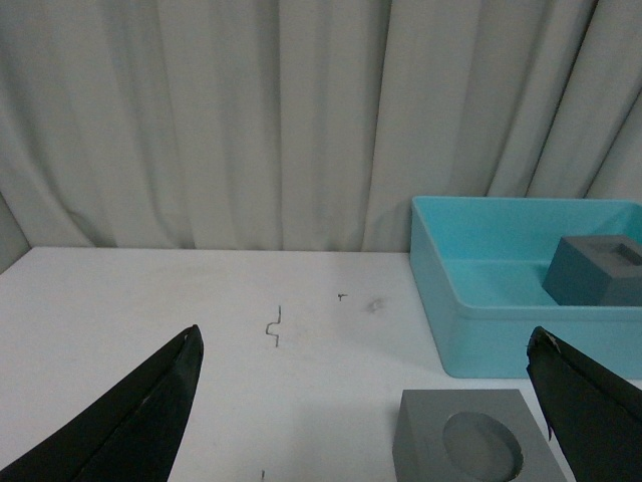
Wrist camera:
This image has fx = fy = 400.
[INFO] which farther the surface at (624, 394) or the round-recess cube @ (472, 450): the round-recess cube @ (472, 450)
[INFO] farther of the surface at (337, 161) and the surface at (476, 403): the surface at (337, 161)
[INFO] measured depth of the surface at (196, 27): 428 mm
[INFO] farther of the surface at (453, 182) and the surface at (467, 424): the surface at (453, 182)
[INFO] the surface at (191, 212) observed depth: 567 mm
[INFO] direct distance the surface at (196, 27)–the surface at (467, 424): 458 mm
